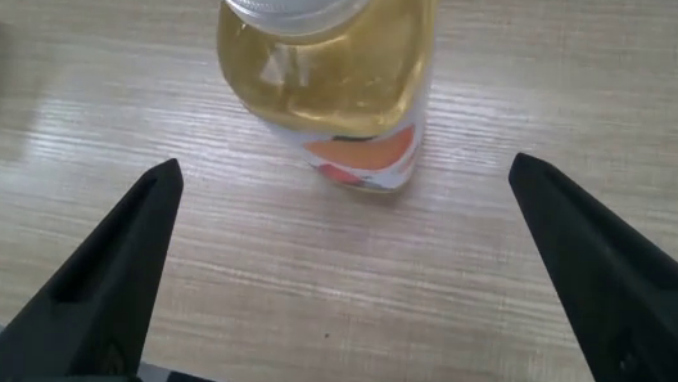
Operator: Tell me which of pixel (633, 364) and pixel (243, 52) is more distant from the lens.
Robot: Pixel (243, 52), by depth.
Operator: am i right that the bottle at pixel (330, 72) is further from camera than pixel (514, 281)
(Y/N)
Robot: N
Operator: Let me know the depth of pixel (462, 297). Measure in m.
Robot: Pixel (462, 297) sits about 0.239 m away.
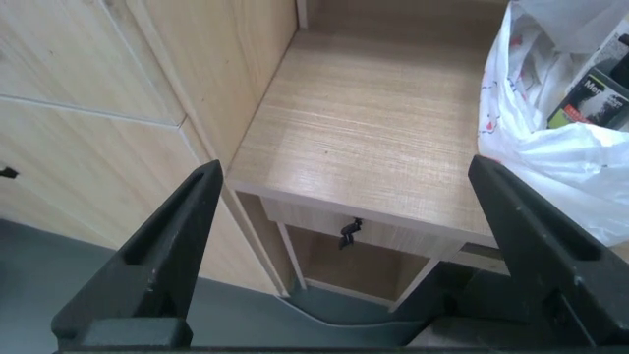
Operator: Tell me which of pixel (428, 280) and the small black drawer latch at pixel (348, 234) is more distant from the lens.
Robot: Pixel (428, 280), by depth.
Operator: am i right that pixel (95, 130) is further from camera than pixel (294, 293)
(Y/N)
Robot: N
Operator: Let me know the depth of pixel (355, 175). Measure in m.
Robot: Pixel (355, 175) sits about 0.396 m away.
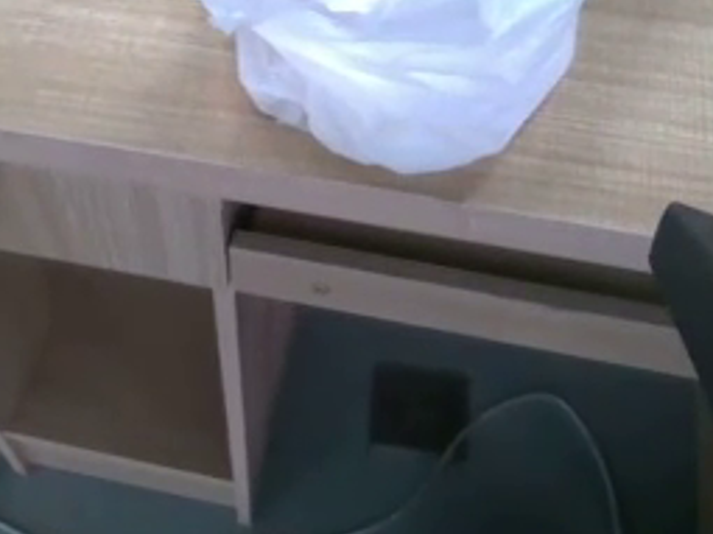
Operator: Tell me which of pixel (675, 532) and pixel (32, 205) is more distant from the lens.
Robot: Pixel (675, 532), by depth.
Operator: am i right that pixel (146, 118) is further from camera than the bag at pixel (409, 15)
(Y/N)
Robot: Y
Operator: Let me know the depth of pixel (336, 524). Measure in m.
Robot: Pixel (336, 524) sits about 1.022 m away.
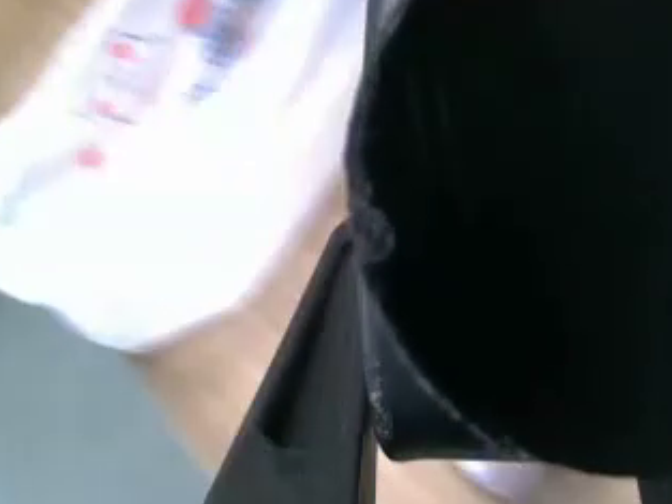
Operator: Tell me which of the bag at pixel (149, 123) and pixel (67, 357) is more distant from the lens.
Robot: Pixel (67, 357), by depth.
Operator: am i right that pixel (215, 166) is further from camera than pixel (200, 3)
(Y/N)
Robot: N
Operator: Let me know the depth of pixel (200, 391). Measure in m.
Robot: Pixel (200, 391) sits about 0.427 m away.
